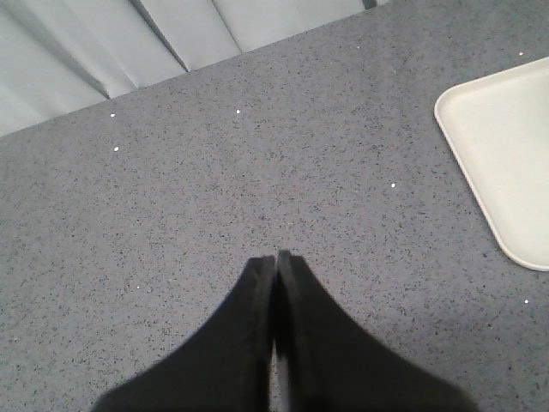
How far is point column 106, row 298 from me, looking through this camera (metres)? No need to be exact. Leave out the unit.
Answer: 0.47
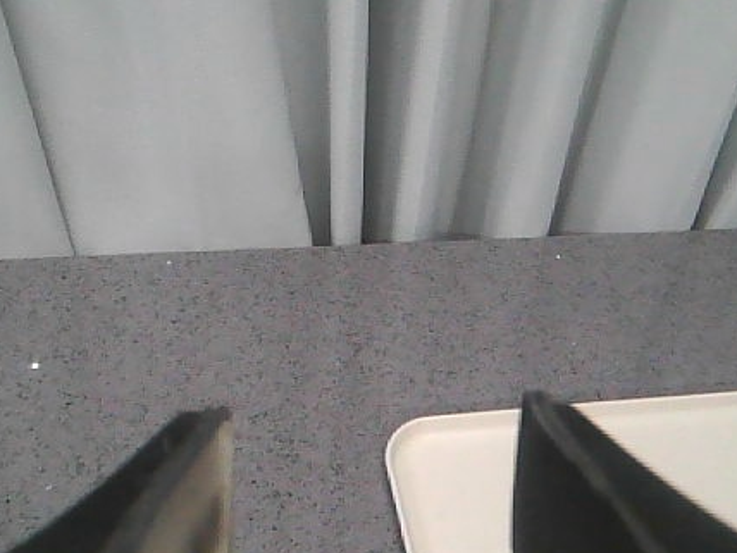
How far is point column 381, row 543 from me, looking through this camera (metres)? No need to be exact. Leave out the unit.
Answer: 0.50
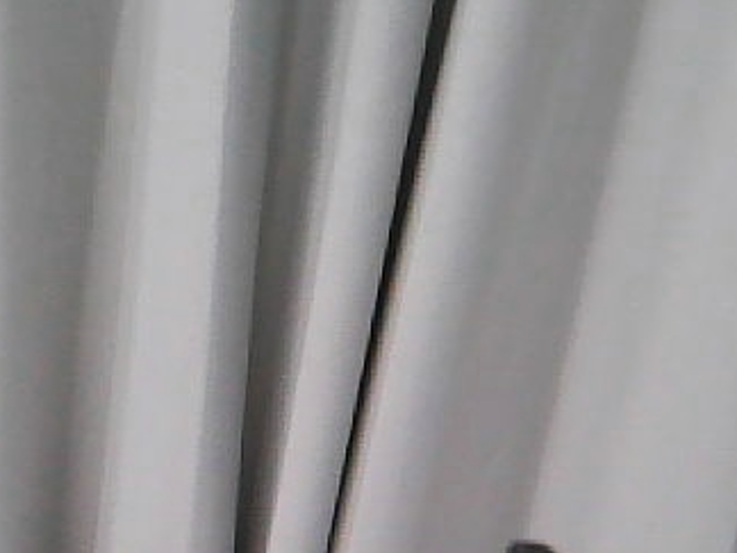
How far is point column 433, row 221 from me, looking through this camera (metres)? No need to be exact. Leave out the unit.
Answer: 0.63
